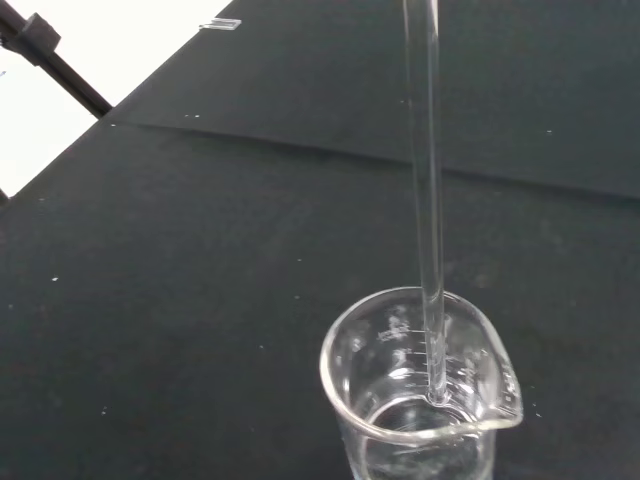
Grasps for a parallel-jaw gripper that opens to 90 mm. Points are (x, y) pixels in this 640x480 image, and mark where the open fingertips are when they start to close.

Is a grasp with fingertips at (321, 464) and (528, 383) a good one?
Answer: Yes

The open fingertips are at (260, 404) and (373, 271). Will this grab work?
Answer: No

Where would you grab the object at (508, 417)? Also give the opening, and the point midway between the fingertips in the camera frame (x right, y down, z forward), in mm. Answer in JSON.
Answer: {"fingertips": [[306, 402], [532, 385]], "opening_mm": 90, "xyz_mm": [38, 61, 246]}

